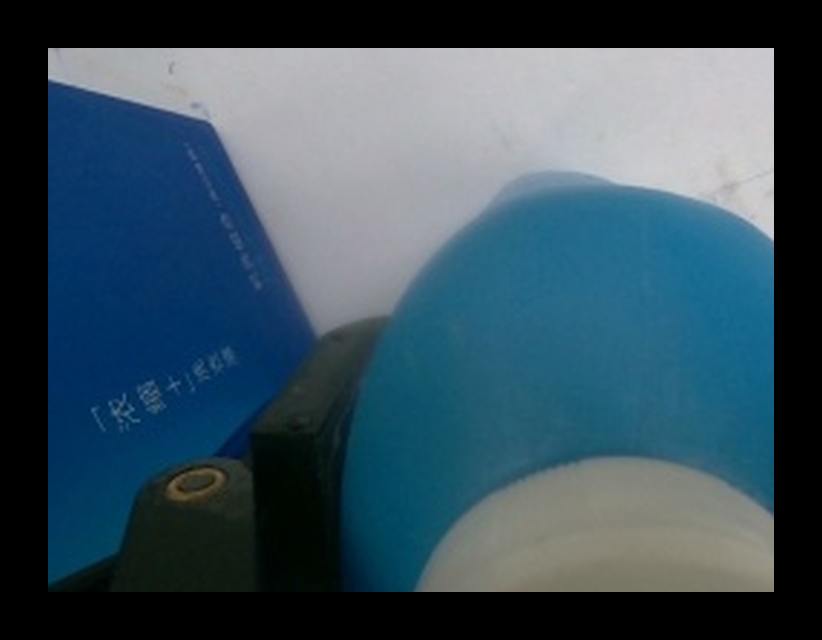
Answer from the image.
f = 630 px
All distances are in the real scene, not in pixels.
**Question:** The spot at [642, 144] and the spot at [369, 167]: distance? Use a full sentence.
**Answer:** The vector from the spot at [642, 144] to the spot at [369, 167] has a length of 9.2 cm.

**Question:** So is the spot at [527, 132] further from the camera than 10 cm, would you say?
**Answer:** yes

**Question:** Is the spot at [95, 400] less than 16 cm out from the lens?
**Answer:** yes

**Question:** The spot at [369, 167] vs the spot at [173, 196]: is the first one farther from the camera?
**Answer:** yes

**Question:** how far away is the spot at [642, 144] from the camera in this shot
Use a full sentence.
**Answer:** The distance from the camera to the spot at [642, 144] is 19.9 cm.

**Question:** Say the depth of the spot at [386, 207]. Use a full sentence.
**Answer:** The spot at [386, 207] lies at roughly 21.9 cm from the camera.

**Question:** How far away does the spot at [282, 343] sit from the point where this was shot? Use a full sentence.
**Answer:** From the viewpoint of this photo, the spot at [282, 343] is 20.4 cm away.

